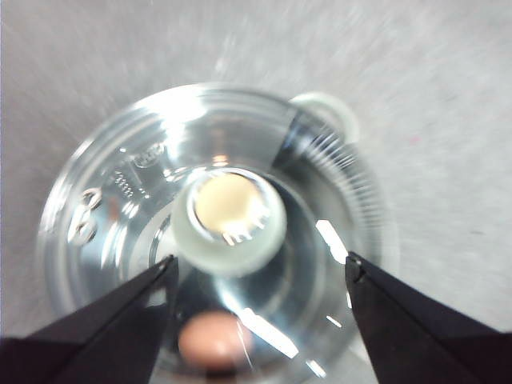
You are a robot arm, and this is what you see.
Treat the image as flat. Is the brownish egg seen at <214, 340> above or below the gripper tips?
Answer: Below.
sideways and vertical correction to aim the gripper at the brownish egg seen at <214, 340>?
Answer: Left: 36 mm; down: 135 mm.
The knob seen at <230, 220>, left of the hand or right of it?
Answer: Left.
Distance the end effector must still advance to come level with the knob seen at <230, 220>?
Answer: 75 mm.
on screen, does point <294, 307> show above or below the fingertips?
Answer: Below.
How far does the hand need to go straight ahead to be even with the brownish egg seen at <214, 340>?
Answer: 110 mm.
